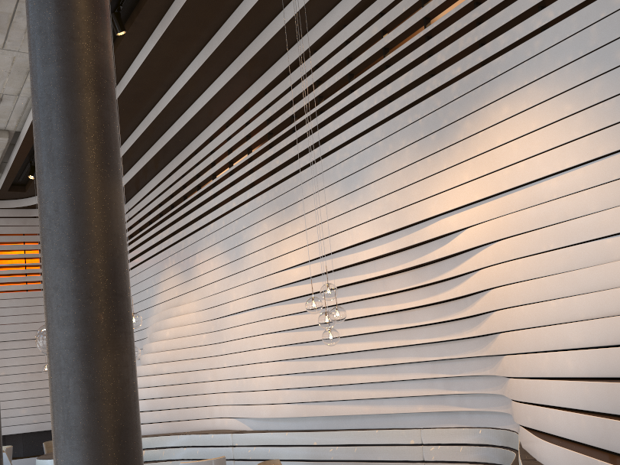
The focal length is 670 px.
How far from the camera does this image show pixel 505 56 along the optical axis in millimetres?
5401

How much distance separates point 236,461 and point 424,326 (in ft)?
11.6

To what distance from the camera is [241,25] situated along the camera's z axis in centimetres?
790

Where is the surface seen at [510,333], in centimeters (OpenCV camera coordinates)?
(155, 78, 520)

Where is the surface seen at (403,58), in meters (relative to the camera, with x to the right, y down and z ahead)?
(0.85, -1.59, 6.42)

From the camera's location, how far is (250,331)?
8868mm

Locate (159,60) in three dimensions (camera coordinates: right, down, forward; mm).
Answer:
(-1939, -2192, 8874)

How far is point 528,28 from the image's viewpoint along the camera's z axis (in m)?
5.23

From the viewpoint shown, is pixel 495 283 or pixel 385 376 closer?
pixel 495 283

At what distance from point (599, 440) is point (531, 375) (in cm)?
125

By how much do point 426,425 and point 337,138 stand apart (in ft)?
10.5

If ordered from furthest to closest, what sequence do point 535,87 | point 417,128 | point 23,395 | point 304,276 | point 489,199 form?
point 23,395, point 304,276, point 417,128, point 489,199, point 535,87

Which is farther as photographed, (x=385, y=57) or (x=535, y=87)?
(x=385, y=57)

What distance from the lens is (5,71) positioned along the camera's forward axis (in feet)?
31.1

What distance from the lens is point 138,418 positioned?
2.87 meters

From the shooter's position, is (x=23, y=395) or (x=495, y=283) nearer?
(x=495, y=283)

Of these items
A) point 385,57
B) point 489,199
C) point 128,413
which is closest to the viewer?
point 128,413

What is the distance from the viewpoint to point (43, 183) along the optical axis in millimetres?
2931

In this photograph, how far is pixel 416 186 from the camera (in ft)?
20.4

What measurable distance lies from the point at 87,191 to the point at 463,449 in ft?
17.1

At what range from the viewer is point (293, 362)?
26.8 ft

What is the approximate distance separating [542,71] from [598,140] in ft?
2.41

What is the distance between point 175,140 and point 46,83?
7805 millimetres
